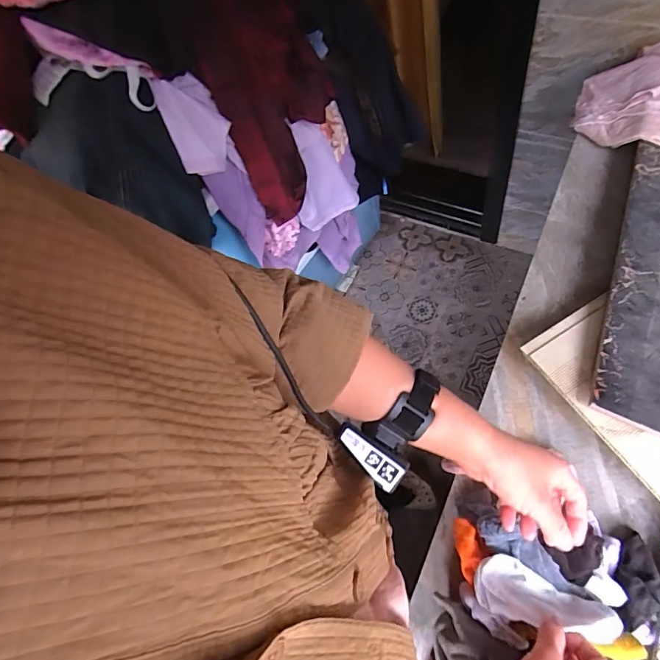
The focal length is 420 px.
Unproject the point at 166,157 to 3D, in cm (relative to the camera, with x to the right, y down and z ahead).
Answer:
(-27.3, -29.7, 72.2)

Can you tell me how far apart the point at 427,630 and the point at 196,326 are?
1.598ft

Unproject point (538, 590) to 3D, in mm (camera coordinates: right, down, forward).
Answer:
(218, 265, 433)

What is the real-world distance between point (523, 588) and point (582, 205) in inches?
23.72

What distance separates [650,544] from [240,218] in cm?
81.8

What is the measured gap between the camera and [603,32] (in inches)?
30.31

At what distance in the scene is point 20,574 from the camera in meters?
0.136

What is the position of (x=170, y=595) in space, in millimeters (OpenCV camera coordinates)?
(-54, 91, 160)

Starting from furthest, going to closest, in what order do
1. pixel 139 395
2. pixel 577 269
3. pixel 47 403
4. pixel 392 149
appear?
pixel 392 149 > pixel 577 269 > pixel 139 395 > pixel 47 403

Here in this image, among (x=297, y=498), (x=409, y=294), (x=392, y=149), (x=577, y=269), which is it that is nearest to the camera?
(x=297, y=498)

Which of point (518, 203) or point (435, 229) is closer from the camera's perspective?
point (518, 203)

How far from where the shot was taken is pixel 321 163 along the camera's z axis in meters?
0.859

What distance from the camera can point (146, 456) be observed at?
0.170m

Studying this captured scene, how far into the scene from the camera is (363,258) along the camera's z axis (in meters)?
1.592

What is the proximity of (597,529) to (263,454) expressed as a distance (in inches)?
18.11

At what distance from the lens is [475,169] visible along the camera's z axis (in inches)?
67.57

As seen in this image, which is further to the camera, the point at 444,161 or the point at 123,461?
the point at 444,161

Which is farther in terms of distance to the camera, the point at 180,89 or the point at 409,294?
the point at 409,294

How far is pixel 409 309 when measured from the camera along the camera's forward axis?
1478 millimetres

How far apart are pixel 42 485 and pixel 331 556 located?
0.513ft

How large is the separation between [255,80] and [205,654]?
0.783m

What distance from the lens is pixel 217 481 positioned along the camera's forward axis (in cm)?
18.9

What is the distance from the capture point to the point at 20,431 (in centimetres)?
15.1
